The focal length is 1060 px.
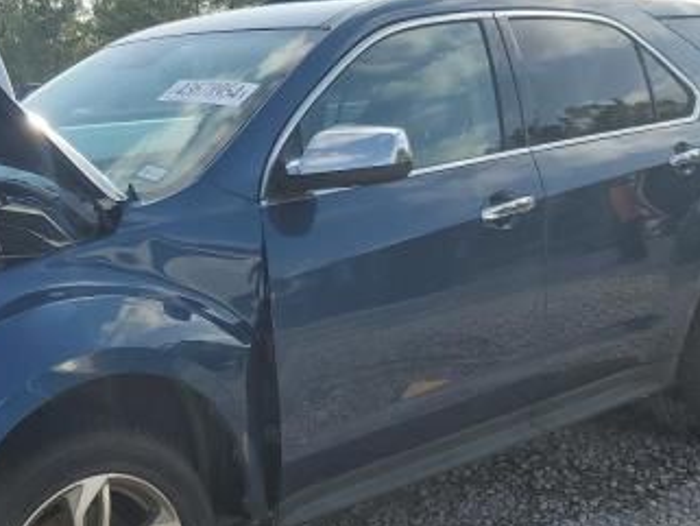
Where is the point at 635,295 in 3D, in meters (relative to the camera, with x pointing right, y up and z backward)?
(1.05, -0.13, -4.12)

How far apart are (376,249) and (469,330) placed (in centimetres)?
51

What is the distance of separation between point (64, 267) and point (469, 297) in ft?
4.56

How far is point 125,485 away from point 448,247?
1.30 m

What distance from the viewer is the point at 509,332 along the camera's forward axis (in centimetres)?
361

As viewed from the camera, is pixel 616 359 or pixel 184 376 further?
pixel 616 359

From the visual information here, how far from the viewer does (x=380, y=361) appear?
3.20 meters

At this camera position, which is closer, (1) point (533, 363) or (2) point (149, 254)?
(2) point (149, 254)

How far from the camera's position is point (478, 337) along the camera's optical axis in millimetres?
3506

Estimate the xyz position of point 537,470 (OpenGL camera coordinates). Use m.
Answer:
(0.77, -0.86, -4.48)

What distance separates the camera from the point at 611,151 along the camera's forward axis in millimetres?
4007

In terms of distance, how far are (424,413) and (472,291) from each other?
0.42m

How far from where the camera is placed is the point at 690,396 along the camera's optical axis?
454cm

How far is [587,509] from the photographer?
413 cm

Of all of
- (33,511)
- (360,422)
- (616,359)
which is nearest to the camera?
(33,511)

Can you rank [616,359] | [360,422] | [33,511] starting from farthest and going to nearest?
[616,359], [360,422], [33,511]

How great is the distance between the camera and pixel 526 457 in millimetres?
4613

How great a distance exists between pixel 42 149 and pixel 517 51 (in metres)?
1.83

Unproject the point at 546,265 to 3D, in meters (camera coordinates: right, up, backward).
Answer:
(0.65, -0.01, -3.70)

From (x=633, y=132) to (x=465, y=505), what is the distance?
1.52m

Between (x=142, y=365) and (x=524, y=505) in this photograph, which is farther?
(x=524, y=505)

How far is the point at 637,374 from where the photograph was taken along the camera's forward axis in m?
4.27

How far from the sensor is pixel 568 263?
12.4 ft
